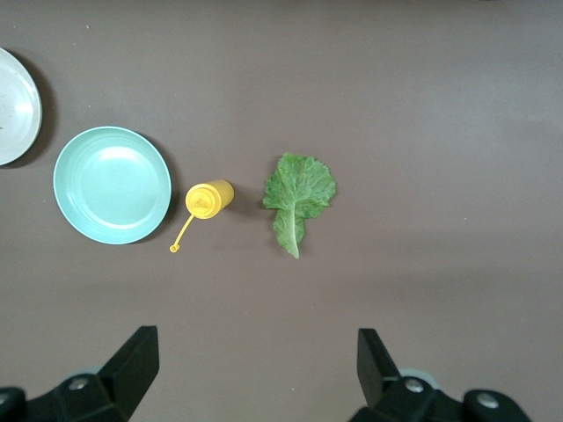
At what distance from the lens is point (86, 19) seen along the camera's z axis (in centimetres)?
55.1

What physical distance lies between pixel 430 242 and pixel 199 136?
0.445m

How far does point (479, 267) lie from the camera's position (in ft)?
2.007

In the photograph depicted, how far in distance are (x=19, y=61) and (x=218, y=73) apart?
331 millimetres

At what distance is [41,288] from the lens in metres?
0.622

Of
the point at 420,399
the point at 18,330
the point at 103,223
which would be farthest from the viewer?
the point at 18,330

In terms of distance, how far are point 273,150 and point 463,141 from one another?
325 millimetres

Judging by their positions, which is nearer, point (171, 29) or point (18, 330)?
point (171, 29)

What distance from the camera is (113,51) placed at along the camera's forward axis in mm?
558

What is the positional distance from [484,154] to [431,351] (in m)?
0.372

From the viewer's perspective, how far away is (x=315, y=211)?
593mm

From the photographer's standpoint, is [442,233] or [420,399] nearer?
[420,399]

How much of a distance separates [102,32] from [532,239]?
0.820 metres

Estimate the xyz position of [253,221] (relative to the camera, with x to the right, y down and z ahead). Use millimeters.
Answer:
(-53, 15, 601)

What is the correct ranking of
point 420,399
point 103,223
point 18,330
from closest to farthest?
point 420,399
point 103,223
point 18,330

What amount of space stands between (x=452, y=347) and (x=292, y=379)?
308 millimetres

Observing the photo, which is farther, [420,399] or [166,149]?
[166,149]

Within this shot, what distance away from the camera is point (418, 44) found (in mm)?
554

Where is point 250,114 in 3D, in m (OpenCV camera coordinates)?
(-0.056, -0.165, 0.573)

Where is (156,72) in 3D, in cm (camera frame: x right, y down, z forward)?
(-21.2, -23.3, 56.3)

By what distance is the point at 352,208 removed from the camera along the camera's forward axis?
1.957 ft

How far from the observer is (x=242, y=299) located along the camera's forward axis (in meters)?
0.623

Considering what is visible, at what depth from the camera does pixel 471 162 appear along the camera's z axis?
58.3 centimetres

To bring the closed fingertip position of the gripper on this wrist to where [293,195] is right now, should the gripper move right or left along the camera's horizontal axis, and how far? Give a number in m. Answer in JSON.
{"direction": "right", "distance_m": 0.027}

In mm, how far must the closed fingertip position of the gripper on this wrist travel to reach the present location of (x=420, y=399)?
83

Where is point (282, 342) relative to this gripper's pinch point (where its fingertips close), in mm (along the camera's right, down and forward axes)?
(9, 184, 472)

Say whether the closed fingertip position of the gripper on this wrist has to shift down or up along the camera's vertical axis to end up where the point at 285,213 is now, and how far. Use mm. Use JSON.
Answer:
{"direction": "up", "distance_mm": 58}
